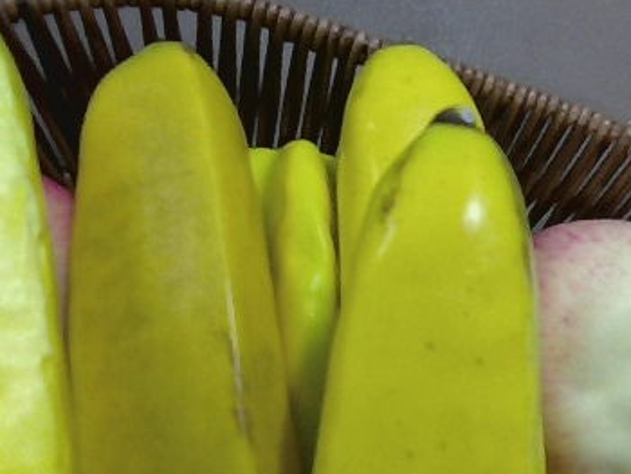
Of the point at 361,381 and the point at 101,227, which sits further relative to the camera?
the point at 101,227

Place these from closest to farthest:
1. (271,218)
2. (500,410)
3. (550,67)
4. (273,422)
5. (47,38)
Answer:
(500,410) → (273,422) → (271,218) → (47,38) → (550,67)

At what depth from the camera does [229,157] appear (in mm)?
172

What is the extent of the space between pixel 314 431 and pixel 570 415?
0.200 ft

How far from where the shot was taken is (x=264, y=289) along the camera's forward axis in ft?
0.53

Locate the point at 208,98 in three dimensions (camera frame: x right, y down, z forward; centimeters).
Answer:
(-2.2, -2.9, 17.8)

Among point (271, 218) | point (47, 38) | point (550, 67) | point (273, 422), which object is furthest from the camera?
point (550, 67)

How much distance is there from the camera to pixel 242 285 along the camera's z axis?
6.16 inches

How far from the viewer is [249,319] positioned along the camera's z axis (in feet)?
0.51

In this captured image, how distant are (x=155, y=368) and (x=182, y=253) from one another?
0.071 ft

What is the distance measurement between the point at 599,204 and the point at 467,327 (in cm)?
12.3

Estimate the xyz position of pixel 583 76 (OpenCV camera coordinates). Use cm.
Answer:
(8.8, -5.3, 27.2)

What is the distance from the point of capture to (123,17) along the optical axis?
22.5cm

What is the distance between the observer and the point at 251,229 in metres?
0.17

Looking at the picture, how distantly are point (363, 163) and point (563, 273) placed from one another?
0.188ft

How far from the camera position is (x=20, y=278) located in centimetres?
14.3

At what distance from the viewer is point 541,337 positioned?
182 millimetres

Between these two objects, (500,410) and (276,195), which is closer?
(500,410)

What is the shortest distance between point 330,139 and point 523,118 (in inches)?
2.12

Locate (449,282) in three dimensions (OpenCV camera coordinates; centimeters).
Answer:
(2.2, 0.7, 13.2)

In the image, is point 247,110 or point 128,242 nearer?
point 128,242

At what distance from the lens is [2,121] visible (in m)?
0.15

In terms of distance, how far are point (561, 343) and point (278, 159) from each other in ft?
0.25
